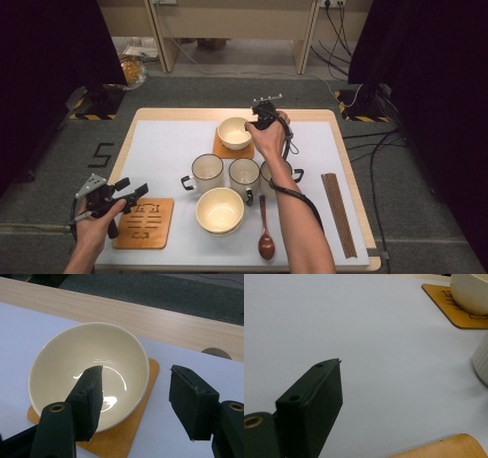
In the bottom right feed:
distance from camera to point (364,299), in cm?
31.7 cm
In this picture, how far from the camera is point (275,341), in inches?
8.9 in
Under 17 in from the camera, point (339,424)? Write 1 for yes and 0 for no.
1
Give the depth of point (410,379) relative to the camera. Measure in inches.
8.6 in
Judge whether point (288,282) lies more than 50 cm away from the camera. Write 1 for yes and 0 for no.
0
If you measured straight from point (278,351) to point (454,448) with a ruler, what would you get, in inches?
7.1 in
